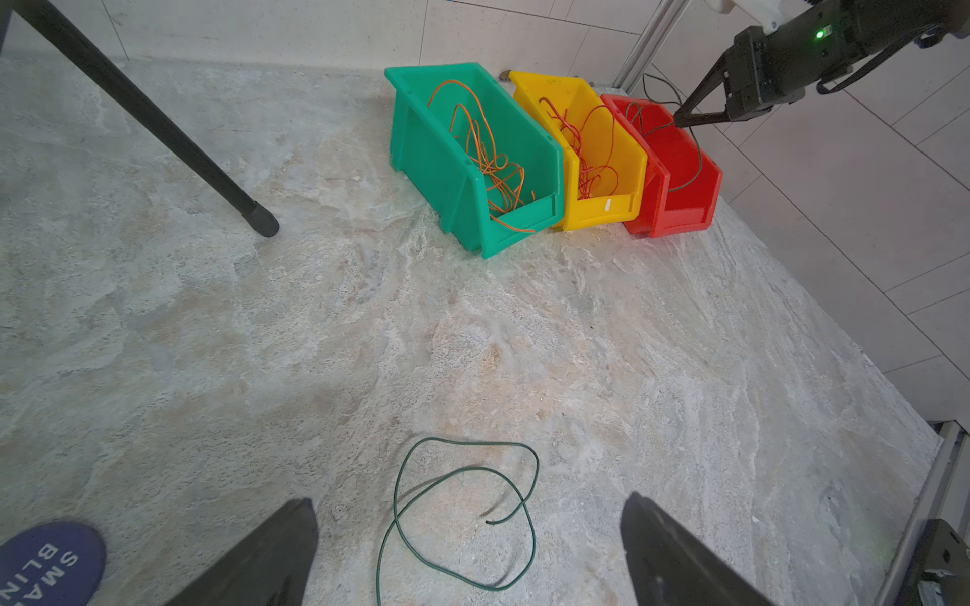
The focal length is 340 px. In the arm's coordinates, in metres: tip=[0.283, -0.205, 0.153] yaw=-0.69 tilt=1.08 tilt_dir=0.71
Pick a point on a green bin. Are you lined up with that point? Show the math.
Green bin: at (434, 157)
Going straight down, the gripper lands at: (402, 536)
Gap right in the picture ≈ -0.010 m (measured in the arm's xy plane; from this camera angle, the point appears right of the landing spot)
Gap up in the picture ≈ 0.274 m
Picture right, in the arm's axes = (cos(yaw), sin(yaw)) = (cos(-0.69), sin(-0.69)) = (0.771, -0.637)
Picture up, in the arm's axes = (-sin(yaw), cos(yaw)) = (0.637, 0.771)
Move = gap right × picture right + gap up × picture up = -0.010 × (0.771, -0.637) + 0.274 × (0.637, 0.771) = (0.167, 0.218) m
New position = tip + move = (0.283, -0.205) + (0.167, 0.218) = (0.450, 0.013) m
Distance to move = √(0.167² + 0.218²) = 0.275 m
Lined up (within 0.02 m)? 0.275 ≥ 0.02, so no
